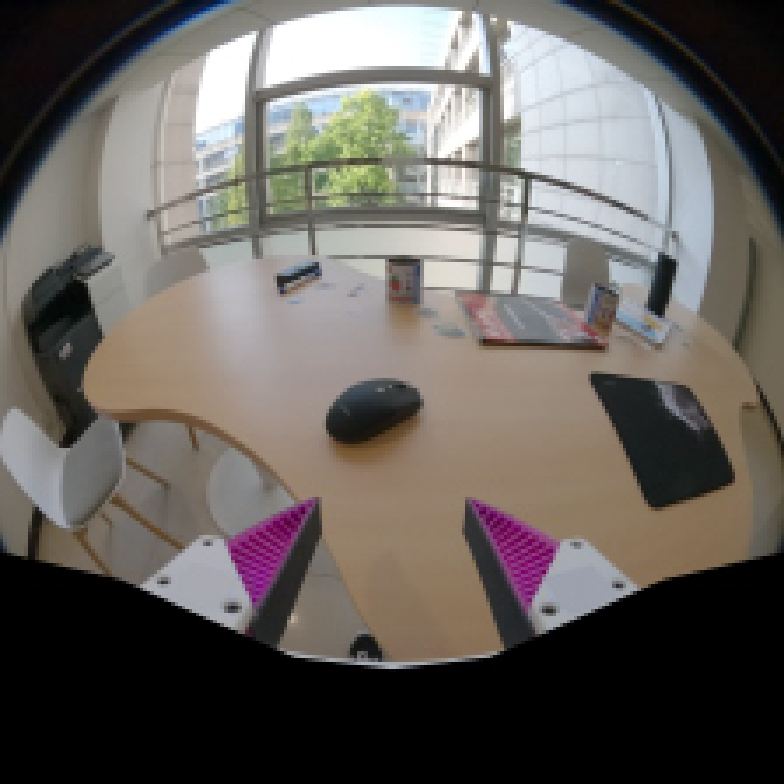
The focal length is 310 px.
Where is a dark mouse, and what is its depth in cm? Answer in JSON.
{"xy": [365, 411], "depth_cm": 31.1}
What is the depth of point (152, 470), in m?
1.09
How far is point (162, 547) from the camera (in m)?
0.81
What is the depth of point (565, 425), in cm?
33.0
